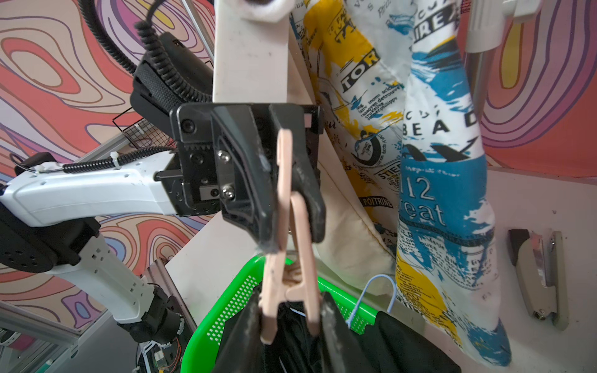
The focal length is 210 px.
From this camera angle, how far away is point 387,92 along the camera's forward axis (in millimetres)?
181

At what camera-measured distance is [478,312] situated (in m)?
0.18

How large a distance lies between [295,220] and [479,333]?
0.23 meters

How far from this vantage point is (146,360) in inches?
19.23

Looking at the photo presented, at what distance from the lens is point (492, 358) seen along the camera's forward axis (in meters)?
0.20

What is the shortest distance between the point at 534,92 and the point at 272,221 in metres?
0.64

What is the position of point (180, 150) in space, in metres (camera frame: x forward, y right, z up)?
(0.137, -0.070, 0.022)

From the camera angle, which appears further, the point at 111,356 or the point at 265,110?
the point at 111,356

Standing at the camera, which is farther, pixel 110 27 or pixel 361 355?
pixel 110 27

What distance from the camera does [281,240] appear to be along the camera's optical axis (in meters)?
0.08

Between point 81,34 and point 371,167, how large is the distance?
0.75 m

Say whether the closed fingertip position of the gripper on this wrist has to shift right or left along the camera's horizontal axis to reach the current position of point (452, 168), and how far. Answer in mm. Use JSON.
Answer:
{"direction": "right", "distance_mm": 105}

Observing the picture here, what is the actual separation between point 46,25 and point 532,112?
109.4 centimetres

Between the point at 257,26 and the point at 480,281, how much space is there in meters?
0.23

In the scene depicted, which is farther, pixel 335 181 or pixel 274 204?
pixel 335 181

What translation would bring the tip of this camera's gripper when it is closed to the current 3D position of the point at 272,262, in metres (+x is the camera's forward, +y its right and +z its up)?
(-0.015, -0.007, 0.023)

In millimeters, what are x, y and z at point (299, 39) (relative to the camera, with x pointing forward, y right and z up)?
(221, 12, 144)

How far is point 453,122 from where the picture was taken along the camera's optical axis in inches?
4.78

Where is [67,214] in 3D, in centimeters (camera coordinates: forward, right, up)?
(25.3, -26.7, -3.2)

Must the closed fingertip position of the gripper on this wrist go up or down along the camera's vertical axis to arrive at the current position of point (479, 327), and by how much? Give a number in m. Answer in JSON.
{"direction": "down", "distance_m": 0.066}

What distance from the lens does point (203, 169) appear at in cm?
14.9

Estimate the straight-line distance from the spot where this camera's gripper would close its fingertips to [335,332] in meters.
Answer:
0.03

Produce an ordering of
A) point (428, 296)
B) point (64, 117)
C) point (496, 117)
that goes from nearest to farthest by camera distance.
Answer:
point (428, 296)
point (496, 117)
point (64, 117)

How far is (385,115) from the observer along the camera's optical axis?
0.20 metres

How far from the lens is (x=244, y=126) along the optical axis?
0.340 ft

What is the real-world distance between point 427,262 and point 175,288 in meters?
0.68

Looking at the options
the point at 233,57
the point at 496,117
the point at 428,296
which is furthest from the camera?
the point at 496,117
